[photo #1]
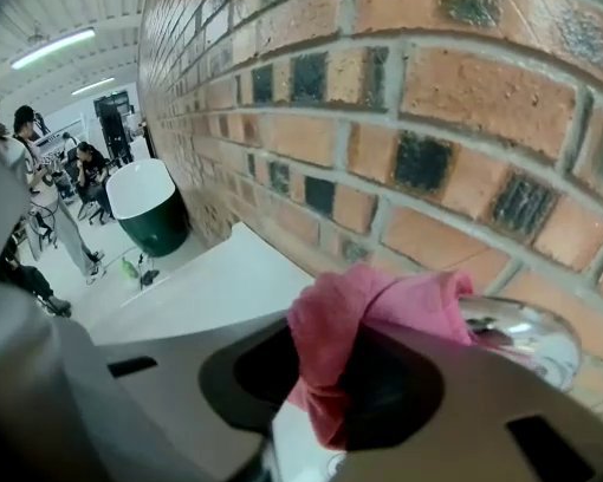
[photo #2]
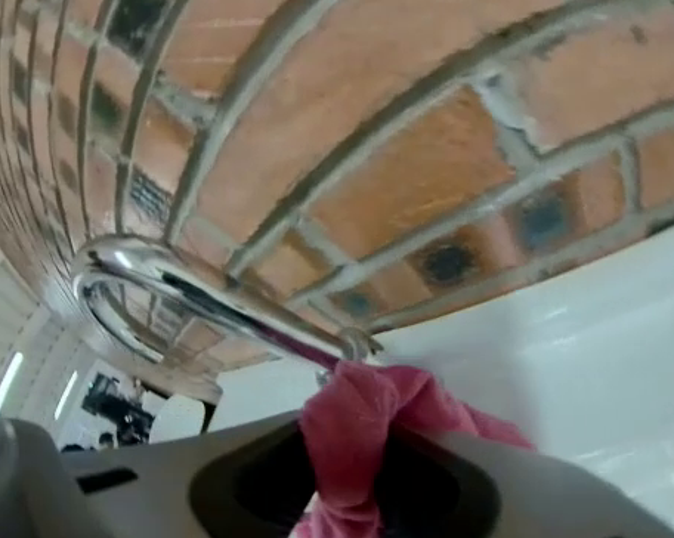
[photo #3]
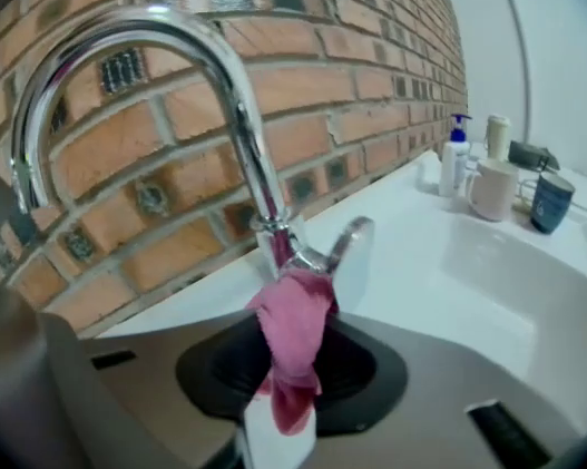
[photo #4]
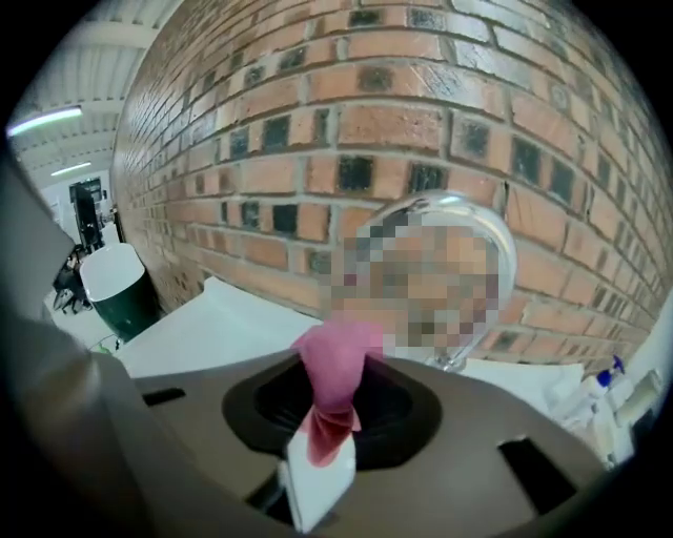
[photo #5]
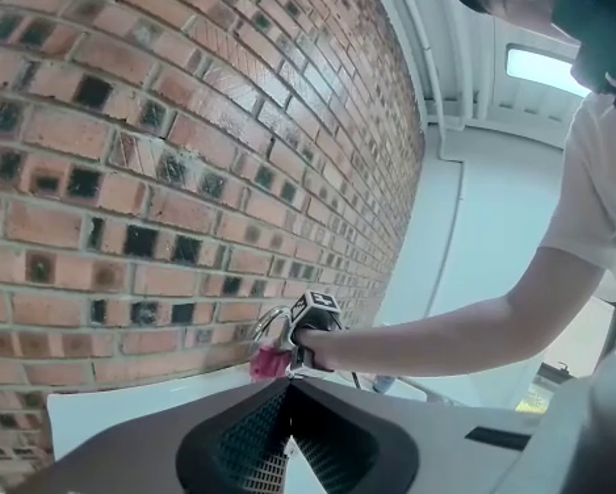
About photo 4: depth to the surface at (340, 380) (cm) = 8
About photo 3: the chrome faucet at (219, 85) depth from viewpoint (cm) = 7
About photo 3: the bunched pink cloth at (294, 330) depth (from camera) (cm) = 9
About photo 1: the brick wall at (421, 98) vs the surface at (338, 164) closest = brick wall at (421, 98)
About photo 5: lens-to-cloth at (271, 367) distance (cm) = 40
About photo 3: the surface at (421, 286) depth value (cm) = 18
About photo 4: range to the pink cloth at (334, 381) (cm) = 8
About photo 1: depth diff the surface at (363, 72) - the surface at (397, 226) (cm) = -5
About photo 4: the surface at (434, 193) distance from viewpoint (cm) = 8
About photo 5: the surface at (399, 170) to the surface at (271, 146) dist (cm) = 101
